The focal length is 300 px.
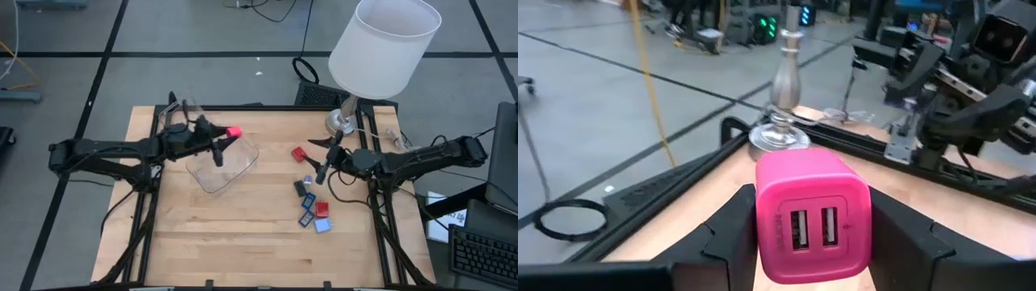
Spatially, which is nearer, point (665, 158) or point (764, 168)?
point (764, 168)

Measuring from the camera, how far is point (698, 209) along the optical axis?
0.47 meters

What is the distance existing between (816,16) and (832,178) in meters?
6.46

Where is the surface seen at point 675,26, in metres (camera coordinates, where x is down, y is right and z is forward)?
(-1.756, -1.487, 4.416)

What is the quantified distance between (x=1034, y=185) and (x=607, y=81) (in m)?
3.25

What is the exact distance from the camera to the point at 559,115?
7.438 feet

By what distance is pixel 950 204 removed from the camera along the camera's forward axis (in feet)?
1.80

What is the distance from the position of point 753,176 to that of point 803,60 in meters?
3.80

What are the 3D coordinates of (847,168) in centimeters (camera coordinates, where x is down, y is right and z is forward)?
(0.7, 2.1, 9.0)

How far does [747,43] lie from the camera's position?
179.24 inches

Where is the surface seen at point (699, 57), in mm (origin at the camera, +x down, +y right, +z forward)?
(-1122, -995, 3857)

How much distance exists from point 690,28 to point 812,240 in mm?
4681

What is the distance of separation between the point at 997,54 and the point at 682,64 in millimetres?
3643

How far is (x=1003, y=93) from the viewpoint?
282 mm

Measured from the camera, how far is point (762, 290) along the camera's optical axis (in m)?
0.37

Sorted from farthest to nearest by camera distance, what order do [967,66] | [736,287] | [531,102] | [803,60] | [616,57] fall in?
1. [803,60]
2. [616,57]
3. [531,102]
4. [967,66]
5. [736,287]

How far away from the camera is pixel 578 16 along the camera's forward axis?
495.2 centimetres

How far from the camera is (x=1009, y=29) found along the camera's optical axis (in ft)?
0.93

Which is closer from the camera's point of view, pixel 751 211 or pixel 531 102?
pixel 751 211

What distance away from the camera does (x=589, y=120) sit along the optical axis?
2.25 m

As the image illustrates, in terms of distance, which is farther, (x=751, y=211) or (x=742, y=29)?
(x=742, y=29)

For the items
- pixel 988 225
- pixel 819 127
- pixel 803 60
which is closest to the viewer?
pixel 988 225

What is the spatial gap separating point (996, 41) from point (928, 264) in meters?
0.33
